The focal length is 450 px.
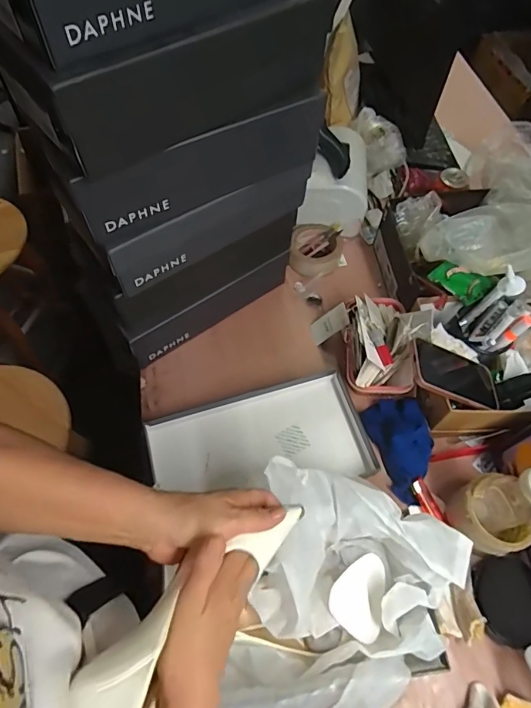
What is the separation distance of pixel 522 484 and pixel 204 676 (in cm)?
36.5

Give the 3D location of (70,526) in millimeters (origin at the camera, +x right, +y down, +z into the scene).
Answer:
(-159, 137, 392)

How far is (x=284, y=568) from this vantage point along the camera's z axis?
492mm

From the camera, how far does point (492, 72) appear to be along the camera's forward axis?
1.562m

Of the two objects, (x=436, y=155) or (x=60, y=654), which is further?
(x=436, y=155)

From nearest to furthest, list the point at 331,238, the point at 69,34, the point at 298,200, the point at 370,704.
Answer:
the point at 69,34, the point at 370,704, the point at 298,200, the point at 331,238

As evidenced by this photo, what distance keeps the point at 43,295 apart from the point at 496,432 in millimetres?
1208

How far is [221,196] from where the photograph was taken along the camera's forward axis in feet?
1.750

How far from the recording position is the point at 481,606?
1.856 feet

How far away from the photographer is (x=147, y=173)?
0.450 meters

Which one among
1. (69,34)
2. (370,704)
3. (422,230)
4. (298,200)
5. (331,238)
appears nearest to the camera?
(69,34)

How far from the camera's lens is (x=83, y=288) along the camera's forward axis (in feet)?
4.275

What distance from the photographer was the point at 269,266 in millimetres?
752

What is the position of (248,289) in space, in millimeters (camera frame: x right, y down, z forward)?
(-28, -116, 765)

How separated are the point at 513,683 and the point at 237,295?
615 mm

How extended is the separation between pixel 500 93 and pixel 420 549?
1.726 meters

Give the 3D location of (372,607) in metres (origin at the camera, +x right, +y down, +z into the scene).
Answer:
(0.122, 0.279, 0.536)

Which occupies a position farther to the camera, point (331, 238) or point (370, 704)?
point (331, 238)

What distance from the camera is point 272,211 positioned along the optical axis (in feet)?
2.004

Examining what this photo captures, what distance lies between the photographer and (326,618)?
525 mm

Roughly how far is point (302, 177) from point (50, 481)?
0.464 m

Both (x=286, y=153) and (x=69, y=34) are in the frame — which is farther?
(x=286, y=153)

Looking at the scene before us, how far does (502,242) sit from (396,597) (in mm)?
526
